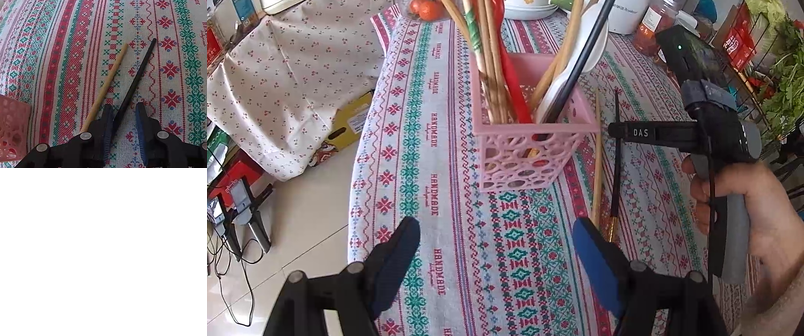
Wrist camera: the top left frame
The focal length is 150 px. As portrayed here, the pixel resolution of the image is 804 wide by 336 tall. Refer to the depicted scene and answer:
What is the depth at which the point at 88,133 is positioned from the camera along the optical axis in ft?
0.277

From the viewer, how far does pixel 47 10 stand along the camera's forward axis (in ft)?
0.624

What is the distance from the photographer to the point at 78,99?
0.460 feet

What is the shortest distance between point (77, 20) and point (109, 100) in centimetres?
10.7

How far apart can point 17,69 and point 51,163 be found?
149 mm

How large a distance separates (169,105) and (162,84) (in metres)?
0.019

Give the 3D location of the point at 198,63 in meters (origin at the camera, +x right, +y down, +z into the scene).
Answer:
(0.091, -0.019, 0.119)

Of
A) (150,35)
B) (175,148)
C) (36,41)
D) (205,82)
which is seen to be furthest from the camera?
(36,41)

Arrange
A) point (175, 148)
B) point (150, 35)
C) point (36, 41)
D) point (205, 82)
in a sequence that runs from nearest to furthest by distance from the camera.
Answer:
point (175, 148), point (205, 82), point (150, 35), point (36, 41)

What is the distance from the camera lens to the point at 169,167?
0.052 meters

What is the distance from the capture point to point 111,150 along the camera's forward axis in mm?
120

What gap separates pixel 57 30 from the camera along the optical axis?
0.173m

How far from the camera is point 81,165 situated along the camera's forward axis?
6.3 cm

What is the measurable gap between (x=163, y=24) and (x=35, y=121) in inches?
6.92

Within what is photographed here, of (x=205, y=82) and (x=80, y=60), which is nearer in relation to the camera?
(x=205, y=82)

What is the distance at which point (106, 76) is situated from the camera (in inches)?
5.47

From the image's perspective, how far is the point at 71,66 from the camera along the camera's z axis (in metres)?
0.152

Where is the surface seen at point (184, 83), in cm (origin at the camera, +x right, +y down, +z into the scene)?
(7.2, 0.1, 11.8)

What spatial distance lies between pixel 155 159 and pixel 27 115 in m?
0.140

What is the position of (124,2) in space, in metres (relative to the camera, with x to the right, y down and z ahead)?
(0.023, -0.100, 0.159)

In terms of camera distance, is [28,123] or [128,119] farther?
[28,123]

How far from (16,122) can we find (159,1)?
8.36 inches

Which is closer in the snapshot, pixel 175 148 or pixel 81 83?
pixel 175 148
